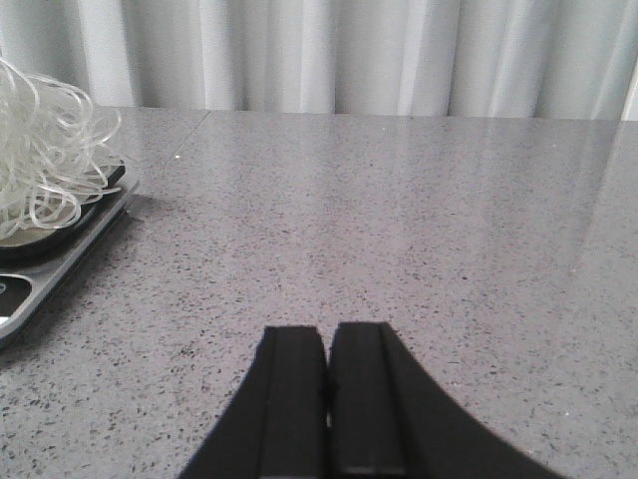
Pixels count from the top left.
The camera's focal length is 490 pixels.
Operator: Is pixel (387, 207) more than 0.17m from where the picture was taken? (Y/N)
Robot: Y.
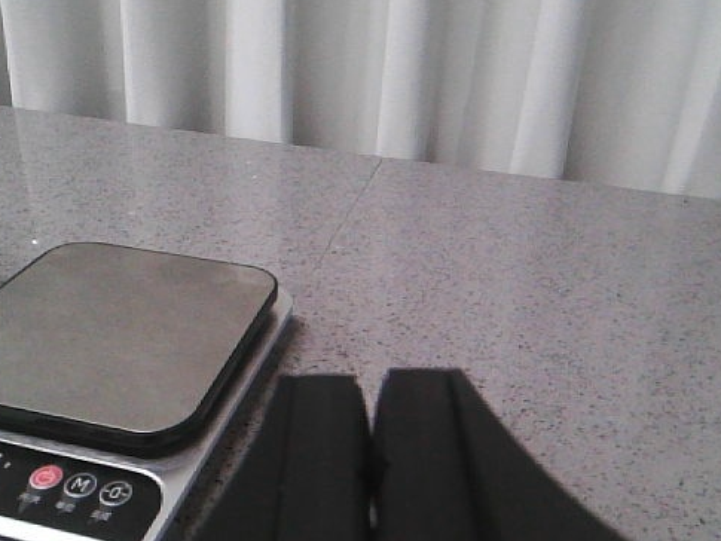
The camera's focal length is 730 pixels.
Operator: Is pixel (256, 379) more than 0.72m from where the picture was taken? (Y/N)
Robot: N.
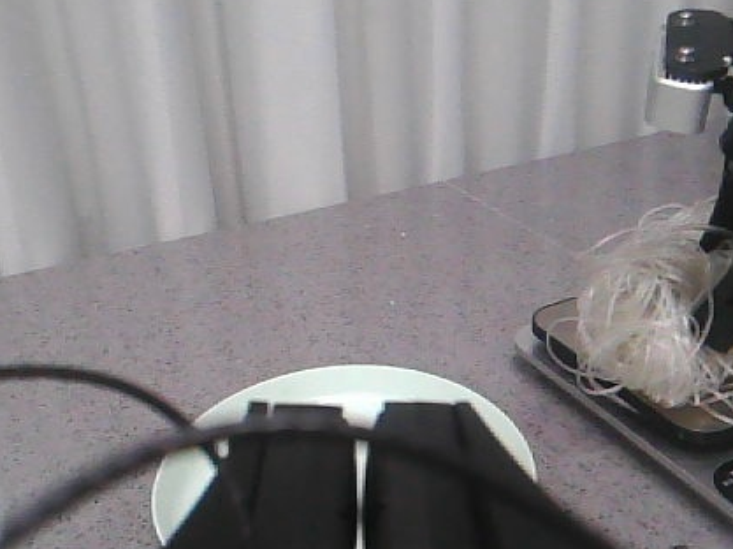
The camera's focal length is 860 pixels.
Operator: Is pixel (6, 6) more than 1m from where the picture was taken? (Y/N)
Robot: N.
